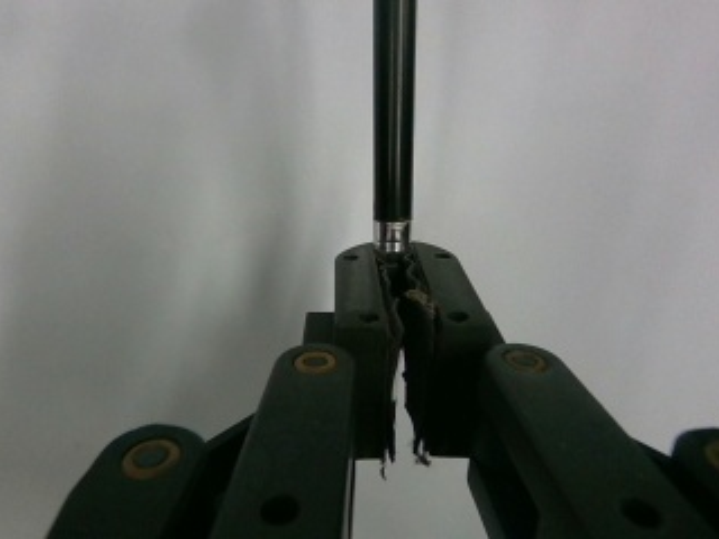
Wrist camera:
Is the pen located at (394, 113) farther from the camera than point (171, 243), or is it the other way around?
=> Point (171, 243)
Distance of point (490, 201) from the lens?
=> 15.6 cm
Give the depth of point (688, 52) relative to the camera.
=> 16.3 cm
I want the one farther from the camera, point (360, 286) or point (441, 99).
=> Point (441, 99)
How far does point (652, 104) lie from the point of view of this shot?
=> 16.3 cm
